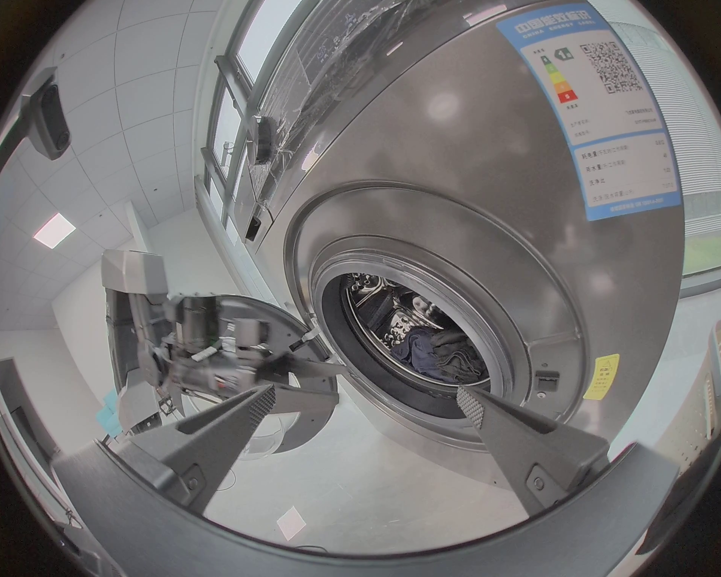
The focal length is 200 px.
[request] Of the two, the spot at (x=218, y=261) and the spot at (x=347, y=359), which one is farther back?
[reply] spot at (x=218, y=261)
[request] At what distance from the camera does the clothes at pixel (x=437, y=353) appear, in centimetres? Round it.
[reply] 39
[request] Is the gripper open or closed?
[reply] The gripper is open.
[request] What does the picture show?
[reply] A robot gripper faces a grey front-loading washing machine with its door open and dark clothes in the drum, in a room with white walls and a tiled ceiling.
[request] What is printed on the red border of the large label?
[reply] The large label's border is blue, not red, and it has white text printed on it.
